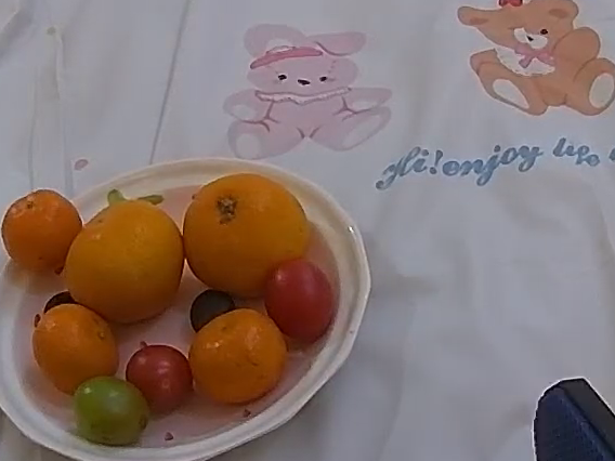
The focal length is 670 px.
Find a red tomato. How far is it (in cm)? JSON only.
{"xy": [296, 290], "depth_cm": 29.9}
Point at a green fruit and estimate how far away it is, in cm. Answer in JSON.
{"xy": [109, 407], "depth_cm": 26.7}
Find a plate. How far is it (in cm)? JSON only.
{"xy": [7, 305], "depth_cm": 33.8}
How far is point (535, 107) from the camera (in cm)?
38.1
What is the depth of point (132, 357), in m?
0.297
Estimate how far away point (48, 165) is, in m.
0.435
